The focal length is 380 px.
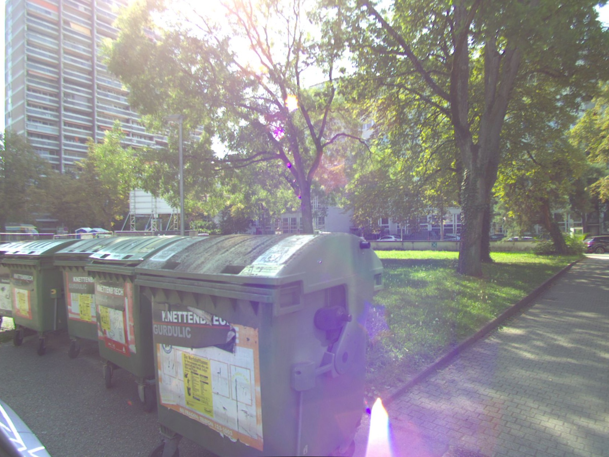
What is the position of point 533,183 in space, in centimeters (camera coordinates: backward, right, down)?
(-2148, 1302, -247)

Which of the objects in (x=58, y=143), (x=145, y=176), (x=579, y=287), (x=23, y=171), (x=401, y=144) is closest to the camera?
(x=579, y=287)

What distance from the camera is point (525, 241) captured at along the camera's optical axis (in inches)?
1047

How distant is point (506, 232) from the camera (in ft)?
72.2

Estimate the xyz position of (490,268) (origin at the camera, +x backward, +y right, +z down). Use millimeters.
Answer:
(-11869, 5816, 1218)

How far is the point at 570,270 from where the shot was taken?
13.4 meters

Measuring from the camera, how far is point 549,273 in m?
11.4

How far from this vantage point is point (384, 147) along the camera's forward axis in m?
19.1

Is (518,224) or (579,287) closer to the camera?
(579,287)

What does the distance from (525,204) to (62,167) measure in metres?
80.4

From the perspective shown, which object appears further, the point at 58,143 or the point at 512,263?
the point at 58,143

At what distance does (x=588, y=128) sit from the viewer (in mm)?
31006

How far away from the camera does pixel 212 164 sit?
17.3m

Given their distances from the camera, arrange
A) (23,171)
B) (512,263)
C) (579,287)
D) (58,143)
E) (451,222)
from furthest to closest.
(58,143), (451,222), (23,171), (512,263), (579,287)

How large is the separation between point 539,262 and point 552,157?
16.8 feet

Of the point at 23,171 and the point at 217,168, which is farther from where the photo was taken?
the point at 23,171

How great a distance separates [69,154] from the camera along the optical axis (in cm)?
7699

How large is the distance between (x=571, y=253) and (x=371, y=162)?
12190 mm

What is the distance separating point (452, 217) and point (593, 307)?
49.4m

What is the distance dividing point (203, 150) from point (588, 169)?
19711 mm

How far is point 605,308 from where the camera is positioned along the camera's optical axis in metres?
7.06

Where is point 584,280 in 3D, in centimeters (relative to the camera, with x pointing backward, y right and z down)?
(-1100, 816, 145)

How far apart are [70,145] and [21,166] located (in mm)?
39252
